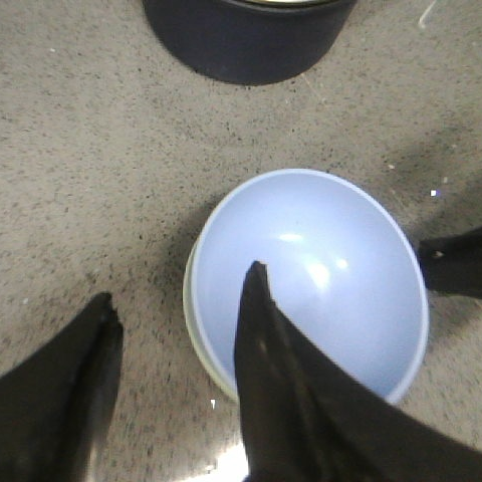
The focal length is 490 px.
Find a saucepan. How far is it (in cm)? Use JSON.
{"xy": [249, 34], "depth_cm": 31.9}
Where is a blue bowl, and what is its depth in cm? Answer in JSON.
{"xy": [319, 272], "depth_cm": 31.9}
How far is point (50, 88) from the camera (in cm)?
36.0
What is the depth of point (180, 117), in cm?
36.1
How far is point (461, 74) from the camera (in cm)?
39.6
